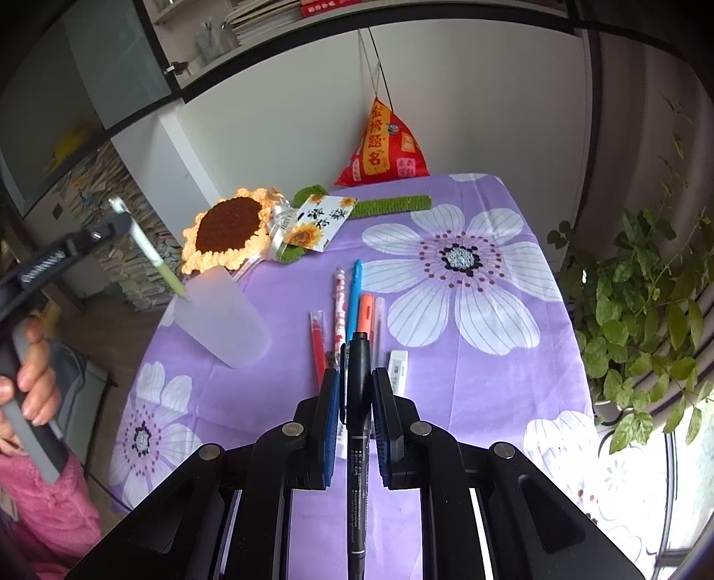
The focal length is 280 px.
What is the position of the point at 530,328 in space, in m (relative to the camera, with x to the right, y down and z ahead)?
(0.172, 0.023, 0.229)

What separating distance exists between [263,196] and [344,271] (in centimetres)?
24.3

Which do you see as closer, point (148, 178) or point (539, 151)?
point (539, 151)

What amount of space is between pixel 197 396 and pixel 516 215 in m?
0.48

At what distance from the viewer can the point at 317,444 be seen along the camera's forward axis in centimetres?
7.3

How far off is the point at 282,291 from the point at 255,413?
0.538 ft

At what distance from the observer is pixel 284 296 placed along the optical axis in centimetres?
34.6

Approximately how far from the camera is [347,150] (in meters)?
0.60

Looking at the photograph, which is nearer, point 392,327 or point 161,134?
point 392,327

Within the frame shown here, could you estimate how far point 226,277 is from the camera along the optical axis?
247 mm

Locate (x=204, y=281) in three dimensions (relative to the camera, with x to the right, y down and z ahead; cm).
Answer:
(-15.7, -2.4, 25.7)

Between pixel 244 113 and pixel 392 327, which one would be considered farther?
pixel 244 113

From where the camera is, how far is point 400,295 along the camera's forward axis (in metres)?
0.30

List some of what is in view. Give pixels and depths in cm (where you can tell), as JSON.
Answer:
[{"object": "purple flowered cloth", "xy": [469, 357], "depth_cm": 23.4}, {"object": "red pyramid bag", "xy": [379, 149], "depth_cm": 47.1}, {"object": "black marker", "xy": [358, 401], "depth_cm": 11.3}, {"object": "plant", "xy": [643, 307]}, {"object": "card", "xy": [319, 220], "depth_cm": 38.3}, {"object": "highlighter", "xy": [154, 256]}]

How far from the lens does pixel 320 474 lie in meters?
0.07

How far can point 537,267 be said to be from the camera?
0.27 metres

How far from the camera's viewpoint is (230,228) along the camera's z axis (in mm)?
385

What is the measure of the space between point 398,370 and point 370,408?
125 millimetres
